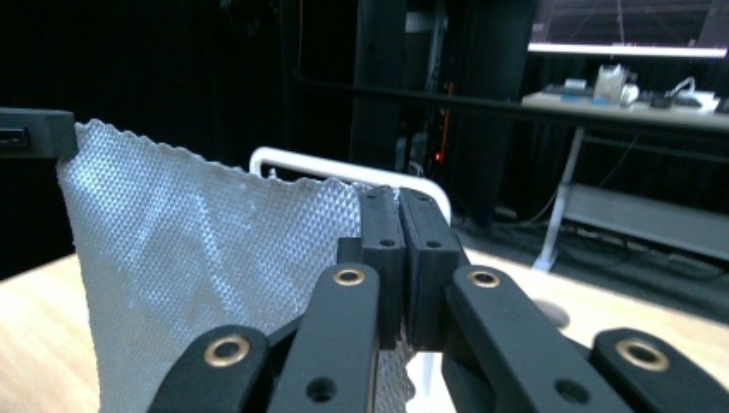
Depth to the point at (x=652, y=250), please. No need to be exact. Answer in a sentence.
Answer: The estimated depth of the point at (x=652, y=250) from the camera is 6 ft.
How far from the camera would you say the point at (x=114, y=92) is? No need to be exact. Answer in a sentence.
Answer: Seen from the camera, the point at (x=114, y=92) lies at a depth of 3 ft.
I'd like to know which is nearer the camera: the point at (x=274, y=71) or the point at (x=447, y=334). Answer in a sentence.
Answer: Looking at the point at (x=274, y=71) and the point at (x=447, y=334), what sits nearer the lens is the point at (x=447, y=334).
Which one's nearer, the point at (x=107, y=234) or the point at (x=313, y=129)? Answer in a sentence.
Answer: The nearer to the camera, of the point at (x=107, y=234) and the point at (x=313, y=129), is the point at (x=107, y=234).
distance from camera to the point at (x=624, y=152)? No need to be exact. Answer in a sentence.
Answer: From where the picture was taken, the point at (x=624, y=152) is about 5 ft away.
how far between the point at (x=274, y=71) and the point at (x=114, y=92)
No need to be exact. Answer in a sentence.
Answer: The distance of the point at (x=274, y=71) from the point at (x=114, y=92) is about 2 ft.
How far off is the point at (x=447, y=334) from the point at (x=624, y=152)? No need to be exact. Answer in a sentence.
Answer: The actual distance between the point at (x=624, y=152) and the point at (x=447, y=334) is close to 6 ft.
